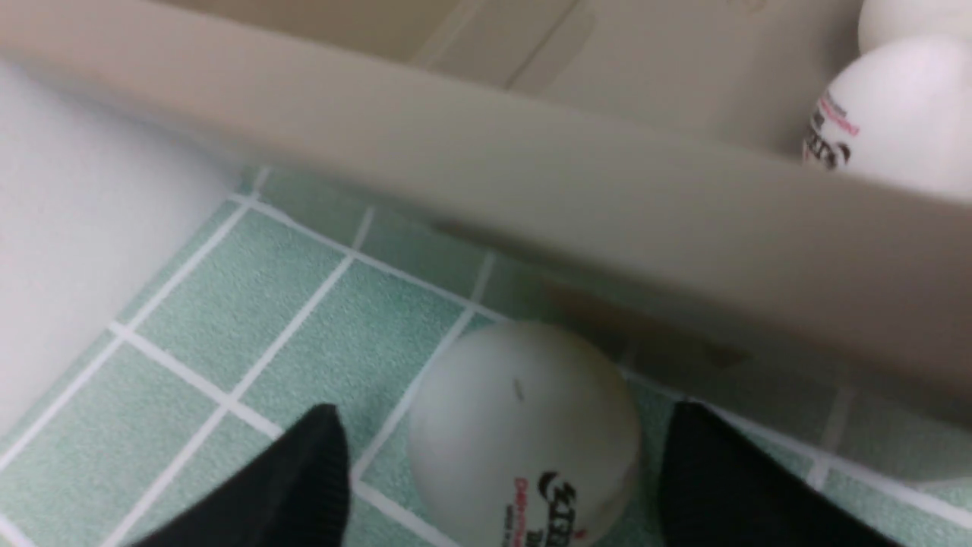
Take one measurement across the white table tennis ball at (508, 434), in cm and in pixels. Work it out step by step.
Actual size ≈ 3.8 cm
Edges: (409, 434), (640, 434)
Apparent size = 640 - 409 = 231 px
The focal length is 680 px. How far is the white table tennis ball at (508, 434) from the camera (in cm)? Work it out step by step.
Distance from the camera = focal length * actual size / apparent size = 680 * 3.8 / 231 = 11.2 cm
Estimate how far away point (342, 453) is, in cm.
11.3
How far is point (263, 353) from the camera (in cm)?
18.1
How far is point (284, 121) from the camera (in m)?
0.09
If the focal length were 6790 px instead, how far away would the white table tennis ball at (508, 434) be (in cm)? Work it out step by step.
Distance from the camera = focal length * actual size / apparent size = 6790 * 3.8 / 231 = 111.7 cm
